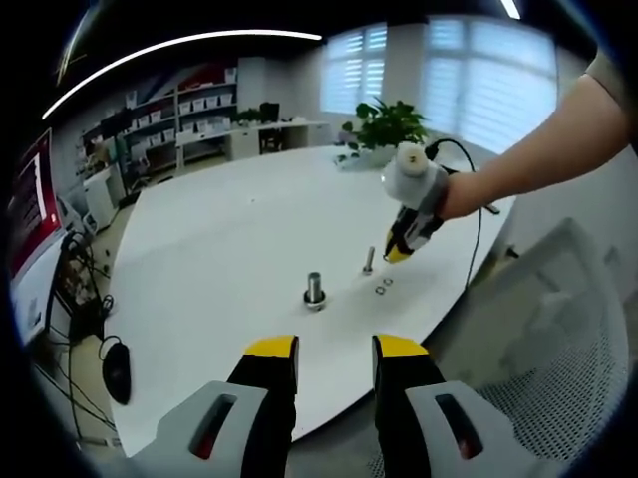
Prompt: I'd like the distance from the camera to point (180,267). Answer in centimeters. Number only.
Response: 37.9

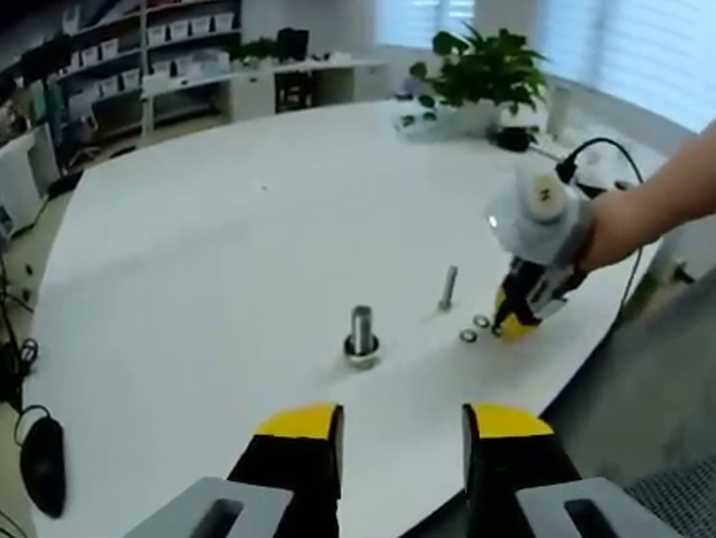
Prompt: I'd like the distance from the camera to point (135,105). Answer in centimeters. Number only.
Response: 396.3

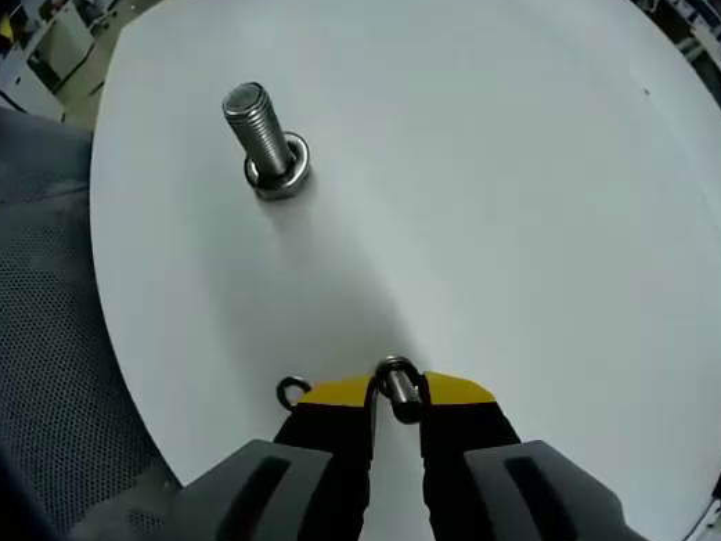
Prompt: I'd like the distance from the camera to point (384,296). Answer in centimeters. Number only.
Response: 14.7

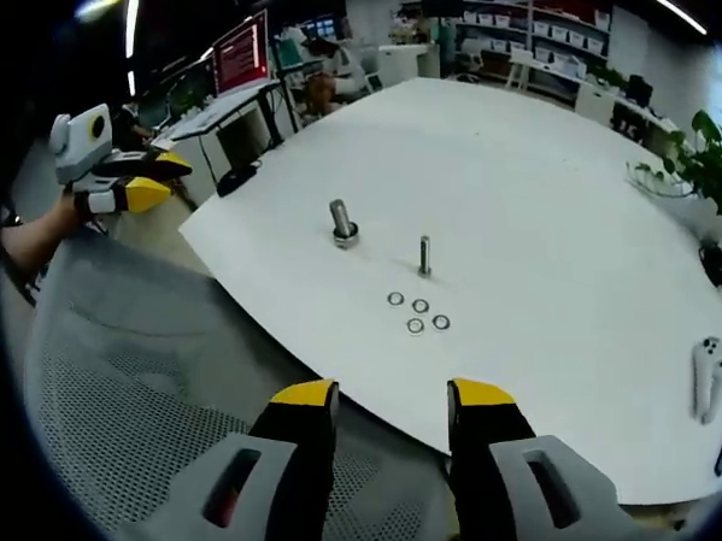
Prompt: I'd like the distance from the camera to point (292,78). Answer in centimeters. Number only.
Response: 214.1

